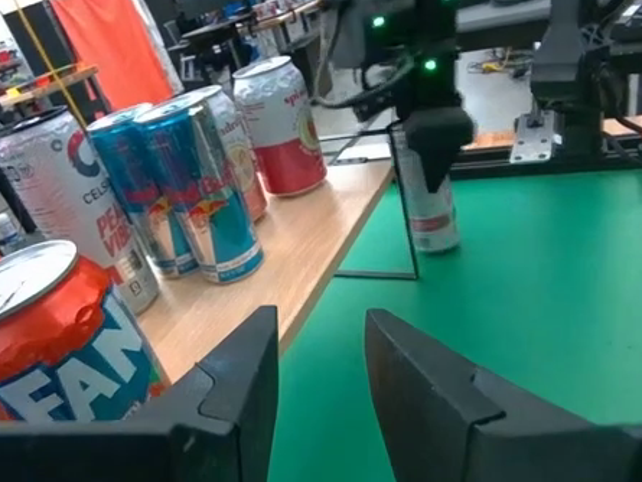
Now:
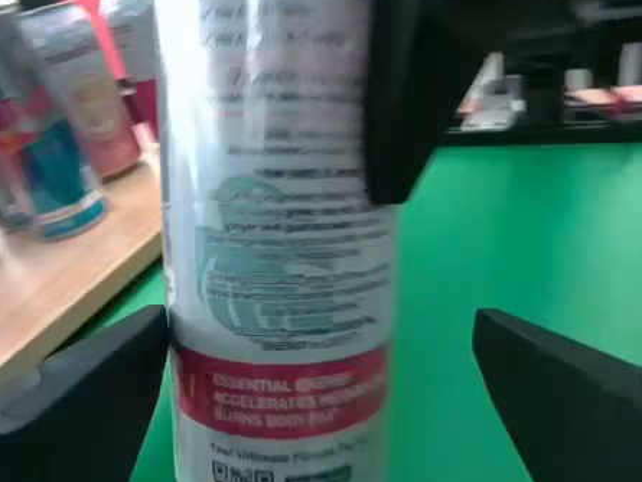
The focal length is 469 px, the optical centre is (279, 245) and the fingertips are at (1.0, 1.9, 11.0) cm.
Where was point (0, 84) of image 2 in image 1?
[201, 163]
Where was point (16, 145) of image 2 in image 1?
[210, 210]
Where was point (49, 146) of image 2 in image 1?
[232, 208]
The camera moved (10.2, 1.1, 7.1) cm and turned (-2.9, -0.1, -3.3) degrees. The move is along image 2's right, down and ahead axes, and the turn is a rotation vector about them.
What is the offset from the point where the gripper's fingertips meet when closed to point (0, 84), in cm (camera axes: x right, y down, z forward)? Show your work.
In image 1: (201, 163)
Lens distortion: small
Without the rotation = (201, 163) rotated by (2.9, 0.1, 3.3) degrees = (207, 134)
Shift in x = 207 − 0 = 207 px
Pixels from centre = 207 − 279 = -72 px
Depth = (focal length × move right − pixels from centre × move ahead) ÷ shift = (469 × 10.2 − (-72) × 7.1) ÷ 207 = (4783.8 − (-511.2)) ÷ 207 = 5295 ÷ 207 = 25.6 cm
Right of the camera ≈ -15.4 cm
Down from the camera ≈ -8.9 cm
From the fingertips = (right, down, depth) − fingertips = (-15.4, -8.9, 25.6) − (1.0, 1.9, 11.0) = (-16.4, -10.8, 14.6) cm
If I closed now, would that point be between the fingertips? no
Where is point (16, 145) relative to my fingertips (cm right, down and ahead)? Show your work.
In image 1: (210, 210)
Lens distortion: small
Without the rotation = (210, 210) rotated by (2.9, 0.1, 3.3) degrees = (213, 182)
Shift in x = 213 − 16 = 197 px
Pixels from centre = 213 − 279 = -66 px
Depth = (focal length × move right − pixels from centre × move ahead) ÷ shift = (469 × 10.2 − (-66) × 7.1) ÷ 197 = (4783.8 − (-468.6)) ÷ 197 = 5252.4 ÷ 197 = 26.7 cm
Right of the camera ≈ -15.2 cm
Down from the camera ≈ -5.7 cm
From the fingertips = (right, down, depth) − fingertips = (-15.2, -5.7, 26.7) − (1.0, 1.9, 11.0) = (-16.2, -7.6, 15.7) cm
If I closed now, would that point be between the fingertips? no
